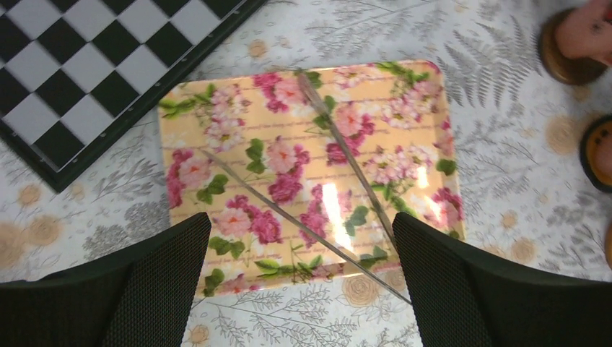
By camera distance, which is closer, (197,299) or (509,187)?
(197,299)

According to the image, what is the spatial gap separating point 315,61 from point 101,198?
0.263 metres

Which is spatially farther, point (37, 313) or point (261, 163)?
point (261, 163)

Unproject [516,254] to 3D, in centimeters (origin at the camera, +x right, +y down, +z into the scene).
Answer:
(23.4, 8.6, 34.4)

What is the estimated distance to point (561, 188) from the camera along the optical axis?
35.1 cm

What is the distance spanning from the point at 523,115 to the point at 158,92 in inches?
15.59

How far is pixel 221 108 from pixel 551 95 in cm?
37.2

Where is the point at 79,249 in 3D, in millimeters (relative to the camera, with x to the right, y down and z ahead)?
(-230, 73, 310)

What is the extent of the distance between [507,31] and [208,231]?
15.61 inches

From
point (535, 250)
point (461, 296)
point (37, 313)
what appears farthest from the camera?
point (535, 250)

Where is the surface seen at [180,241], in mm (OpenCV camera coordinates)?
(-46, 23, 112)

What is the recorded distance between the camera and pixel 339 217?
0.326 meters

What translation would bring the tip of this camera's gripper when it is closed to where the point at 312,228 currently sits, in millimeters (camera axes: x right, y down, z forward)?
(7, 34, 174)

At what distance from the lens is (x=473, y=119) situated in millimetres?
346

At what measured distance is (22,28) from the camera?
0.965 ft

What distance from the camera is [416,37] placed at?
34.5 centimetres

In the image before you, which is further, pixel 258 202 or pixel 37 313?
pixel 258 202

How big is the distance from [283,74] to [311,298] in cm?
23.5

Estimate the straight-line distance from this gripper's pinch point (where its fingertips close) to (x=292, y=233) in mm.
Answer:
177

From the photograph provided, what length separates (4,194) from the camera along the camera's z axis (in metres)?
0.307

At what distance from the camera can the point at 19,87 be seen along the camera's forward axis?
0.292m

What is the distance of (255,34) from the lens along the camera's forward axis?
33.2cm

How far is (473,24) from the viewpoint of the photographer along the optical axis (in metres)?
0.351

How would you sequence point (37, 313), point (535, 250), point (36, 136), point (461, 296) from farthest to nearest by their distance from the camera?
1. point (535, 250)
2. point (36, 136)
3. point (461, 296)
4. point (37, 313)

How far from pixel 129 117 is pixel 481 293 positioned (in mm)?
322

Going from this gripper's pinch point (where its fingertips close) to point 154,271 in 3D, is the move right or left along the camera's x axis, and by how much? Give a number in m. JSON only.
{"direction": "left", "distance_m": 0.044}

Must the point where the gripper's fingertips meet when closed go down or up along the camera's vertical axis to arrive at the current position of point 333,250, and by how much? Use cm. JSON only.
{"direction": "down", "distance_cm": 5.3}
